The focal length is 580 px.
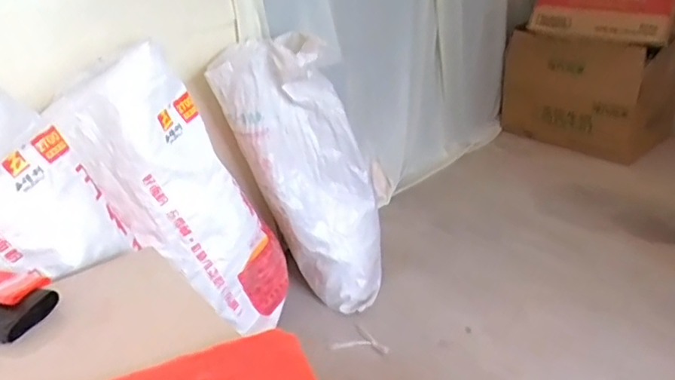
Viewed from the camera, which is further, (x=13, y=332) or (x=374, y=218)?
(x=374, y=218)

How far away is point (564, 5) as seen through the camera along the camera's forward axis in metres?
1.54

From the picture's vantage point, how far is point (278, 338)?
0.73 meters

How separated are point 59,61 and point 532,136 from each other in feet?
4.78

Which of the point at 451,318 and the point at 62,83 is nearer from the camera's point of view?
the point at 62,83

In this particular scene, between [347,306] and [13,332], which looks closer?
[13,332]

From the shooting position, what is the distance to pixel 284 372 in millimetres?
684

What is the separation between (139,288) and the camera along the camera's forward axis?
35.18 inches

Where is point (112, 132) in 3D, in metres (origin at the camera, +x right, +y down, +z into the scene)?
(-0.408, -0.104, 1.053)

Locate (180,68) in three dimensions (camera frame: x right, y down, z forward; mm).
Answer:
(-353, -272, 1305)

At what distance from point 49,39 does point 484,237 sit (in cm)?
127.7

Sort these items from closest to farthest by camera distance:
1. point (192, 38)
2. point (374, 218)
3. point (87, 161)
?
point (87, 161) < point (192, 38) < point (374, 218)

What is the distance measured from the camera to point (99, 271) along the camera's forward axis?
88.2 cm

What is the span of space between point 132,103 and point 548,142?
138.4 cm

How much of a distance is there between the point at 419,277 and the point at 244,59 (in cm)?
78.5

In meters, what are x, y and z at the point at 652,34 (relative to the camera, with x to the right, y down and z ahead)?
(0.748, -0.369, 1.377)

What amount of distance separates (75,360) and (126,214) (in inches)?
14.08

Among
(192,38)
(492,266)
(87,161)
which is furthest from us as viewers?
(492,266)

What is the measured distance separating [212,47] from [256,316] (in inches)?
24.42

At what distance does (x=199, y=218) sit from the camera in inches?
46.30

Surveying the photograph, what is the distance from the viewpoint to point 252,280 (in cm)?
129.7

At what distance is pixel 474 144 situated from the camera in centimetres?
214.7

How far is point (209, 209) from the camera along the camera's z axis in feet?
3.90
